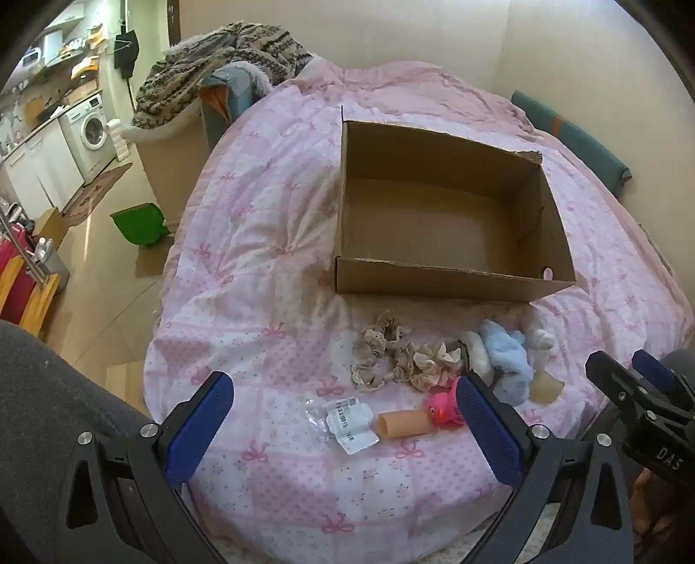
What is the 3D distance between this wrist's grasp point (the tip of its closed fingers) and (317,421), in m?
0.115

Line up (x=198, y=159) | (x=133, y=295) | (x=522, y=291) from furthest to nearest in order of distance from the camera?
(x=133, y=295)
(x=198, y=159)
(x=522, y=291)

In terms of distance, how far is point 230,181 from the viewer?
1.187ft

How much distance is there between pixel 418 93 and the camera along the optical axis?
104.3 centimetres

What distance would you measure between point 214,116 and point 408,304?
547 mm

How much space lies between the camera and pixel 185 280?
0.296m

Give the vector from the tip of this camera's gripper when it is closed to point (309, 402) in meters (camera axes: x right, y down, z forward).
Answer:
(-0.032, 0.062, 0.095)

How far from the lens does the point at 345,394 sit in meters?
0.234

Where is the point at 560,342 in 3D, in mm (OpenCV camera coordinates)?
(282, 62, 263)

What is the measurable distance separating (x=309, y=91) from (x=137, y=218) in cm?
84.1

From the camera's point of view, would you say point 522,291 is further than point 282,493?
Yes

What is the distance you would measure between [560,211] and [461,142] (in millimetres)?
426

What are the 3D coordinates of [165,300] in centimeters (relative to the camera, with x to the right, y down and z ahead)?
(-22.2, 0.7, 27.9)

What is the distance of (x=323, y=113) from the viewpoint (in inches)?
23.61

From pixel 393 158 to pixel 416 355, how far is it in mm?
252

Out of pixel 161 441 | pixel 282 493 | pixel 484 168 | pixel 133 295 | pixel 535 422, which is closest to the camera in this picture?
pixel 161 441

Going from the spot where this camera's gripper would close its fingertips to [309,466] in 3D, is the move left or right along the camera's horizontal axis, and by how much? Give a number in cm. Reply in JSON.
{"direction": "left", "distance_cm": 2.8}

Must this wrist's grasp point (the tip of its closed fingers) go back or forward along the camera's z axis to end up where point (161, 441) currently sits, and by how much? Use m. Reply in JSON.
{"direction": "back", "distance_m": 0.074}

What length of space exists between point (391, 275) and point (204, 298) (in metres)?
0.208

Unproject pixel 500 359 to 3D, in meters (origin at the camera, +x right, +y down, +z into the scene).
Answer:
(0.140, 0.058, 0.207)

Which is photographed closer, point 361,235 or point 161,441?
point 161,441

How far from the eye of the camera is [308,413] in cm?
21.8

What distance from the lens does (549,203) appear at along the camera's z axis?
0.872 ft

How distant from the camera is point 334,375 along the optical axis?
24.3 cm

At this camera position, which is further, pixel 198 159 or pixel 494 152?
pixel 198 159

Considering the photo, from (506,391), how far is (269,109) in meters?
0.666

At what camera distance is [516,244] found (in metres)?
0.345
